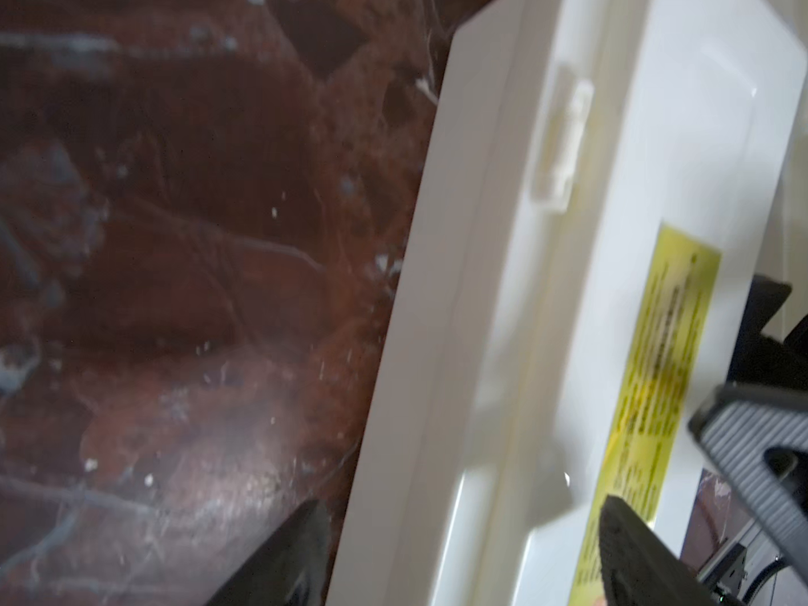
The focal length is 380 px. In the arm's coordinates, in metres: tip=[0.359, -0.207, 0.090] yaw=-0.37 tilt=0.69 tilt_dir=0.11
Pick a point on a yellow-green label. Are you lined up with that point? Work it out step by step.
Yellow-green label: at (686, 261)
Going straight down, the gripper lands at: (457, 514)
Error right in the picture ≈ 0.066 m
Error up in the picture ≈ 0.057 m
Picture right, in the arm's axes = (cos(yaw), sin(yaw)) = (cos(-0.37), sin(-0.37)) = (0.932, -0.362)
Picture up, in the arm's axes = (-sin(yaw), cos(yaw)) = (0.362, 0.932)
Move = error right × picture right + error up × picture up = 0.066 × (0.932, -0.362) + 0.057 × (0.362, 0.932) = (0.082, 0.029) m
Goal = tip + move = (0.359, -0.207) + (0.082, 0.029) = (0.441, -0.178) m
Length of the move = √(0.082² + 0.029²) = 0.087 m
Lined up (within 0.02 m)? 0.087 ≥ 0.02, so no
